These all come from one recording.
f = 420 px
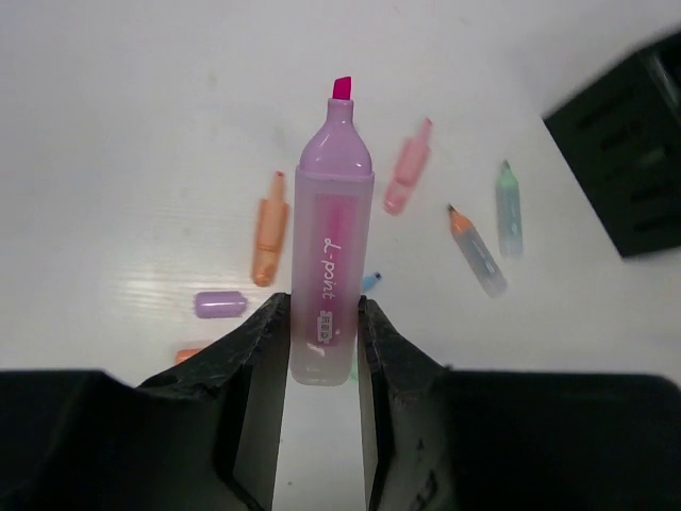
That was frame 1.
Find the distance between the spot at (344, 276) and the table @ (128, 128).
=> 0.366 m
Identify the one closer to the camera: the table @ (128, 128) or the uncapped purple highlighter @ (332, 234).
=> the uncapped purple highlighter
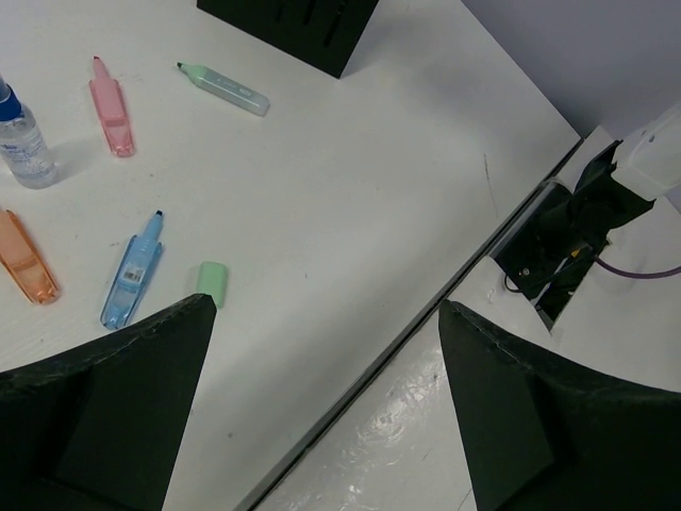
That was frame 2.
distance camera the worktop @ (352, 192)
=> 0.481 m
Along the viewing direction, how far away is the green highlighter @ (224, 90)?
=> 0.453 m
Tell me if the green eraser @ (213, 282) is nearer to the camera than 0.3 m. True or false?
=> false
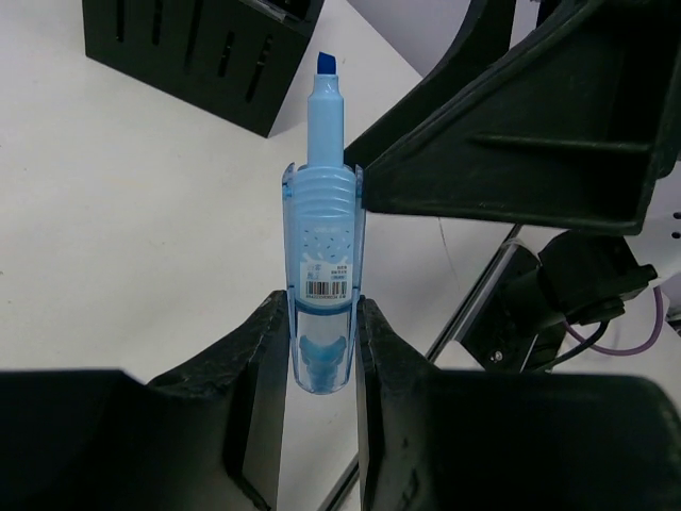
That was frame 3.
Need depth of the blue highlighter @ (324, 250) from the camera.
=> 0.130 m
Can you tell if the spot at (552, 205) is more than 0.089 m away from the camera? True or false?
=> true
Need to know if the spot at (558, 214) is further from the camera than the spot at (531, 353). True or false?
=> false
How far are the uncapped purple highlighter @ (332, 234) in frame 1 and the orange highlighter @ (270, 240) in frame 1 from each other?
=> 0.277 m
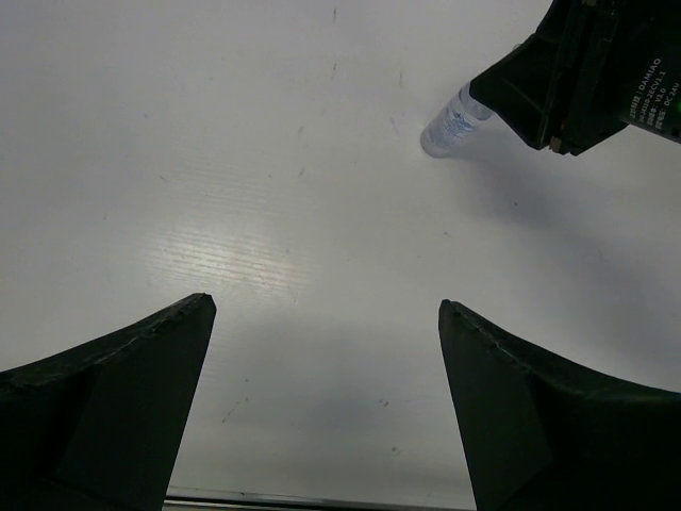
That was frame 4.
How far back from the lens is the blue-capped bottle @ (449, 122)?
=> 0.347 m
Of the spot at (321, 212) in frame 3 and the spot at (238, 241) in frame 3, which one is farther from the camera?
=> the spot at (238, 241) in frame 3
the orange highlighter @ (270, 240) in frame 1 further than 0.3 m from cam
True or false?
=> true
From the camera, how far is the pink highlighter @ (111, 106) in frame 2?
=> 0.397 m
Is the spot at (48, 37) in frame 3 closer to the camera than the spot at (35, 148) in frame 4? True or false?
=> false
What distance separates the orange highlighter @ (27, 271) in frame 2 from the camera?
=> 0.326 m
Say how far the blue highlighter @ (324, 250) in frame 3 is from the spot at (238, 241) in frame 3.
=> 0.267 m
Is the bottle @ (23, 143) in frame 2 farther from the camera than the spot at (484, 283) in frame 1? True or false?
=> false
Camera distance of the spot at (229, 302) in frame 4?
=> 0.350 m
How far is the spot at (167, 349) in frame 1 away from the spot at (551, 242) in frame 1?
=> 0.411 m
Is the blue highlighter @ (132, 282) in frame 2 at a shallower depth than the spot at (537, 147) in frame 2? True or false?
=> true
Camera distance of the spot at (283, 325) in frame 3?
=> 0.122 m
